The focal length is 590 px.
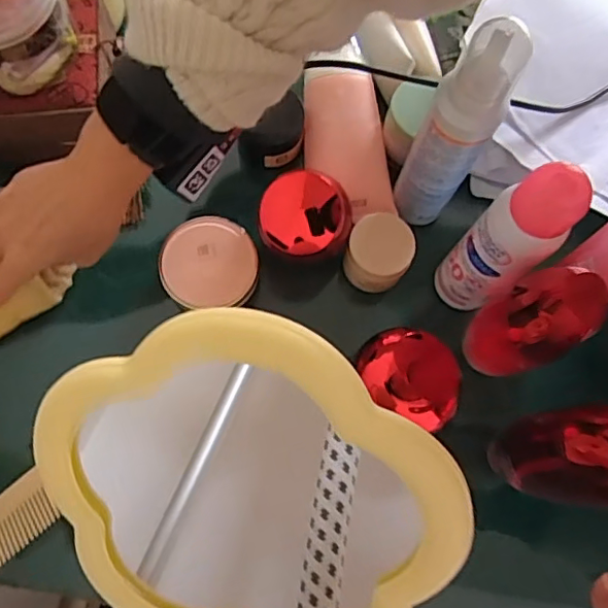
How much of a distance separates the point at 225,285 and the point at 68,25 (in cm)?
21.2

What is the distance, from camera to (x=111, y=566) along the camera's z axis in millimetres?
229

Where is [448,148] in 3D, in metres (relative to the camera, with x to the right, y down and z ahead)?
(0.092, -0.098, 0.372)

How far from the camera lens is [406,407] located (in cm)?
41.5

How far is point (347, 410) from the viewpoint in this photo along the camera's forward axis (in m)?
0.176

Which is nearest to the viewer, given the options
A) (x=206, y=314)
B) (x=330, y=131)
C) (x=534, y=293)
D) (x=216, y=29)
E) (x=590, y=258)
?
(x=206, y=314)

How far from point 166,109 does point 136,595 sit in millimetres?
243

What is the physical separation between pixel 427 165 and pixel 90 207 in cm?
22.0

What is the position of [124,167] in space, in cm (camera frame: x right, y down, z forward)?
(-10.7, -8.1, 35.0)

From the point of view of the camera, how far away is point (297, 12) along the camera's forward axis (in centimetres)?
30.0

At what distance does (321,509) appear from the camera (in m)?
0.316

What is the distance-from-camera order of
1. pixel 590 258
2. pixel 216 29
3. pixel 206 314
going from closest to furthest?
pixel 206 314 → pixel 216 29 → pixel 590 258

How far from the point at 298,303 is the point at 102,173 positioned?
0.224 m

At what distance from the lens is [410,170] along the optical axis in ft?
1.386

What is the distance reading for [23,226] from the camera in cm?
37.8

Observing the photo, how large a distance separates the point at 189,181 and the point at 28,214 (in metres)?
0.104

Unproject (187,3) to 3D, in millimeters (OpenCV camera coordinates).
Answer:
(-57, -146, 286)

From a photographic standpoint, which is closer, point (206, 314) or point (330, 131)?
point (206, 314)

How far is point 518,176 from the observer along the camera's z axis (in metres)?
0.468

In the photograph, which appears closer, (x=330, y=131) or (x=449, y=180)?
(x=449, y=180)

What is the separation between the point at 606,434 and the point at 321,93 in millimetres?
322

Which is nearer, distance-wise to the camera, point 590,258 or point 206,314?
point 206,314

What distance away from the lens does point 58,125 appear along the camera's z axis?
422 millimetres
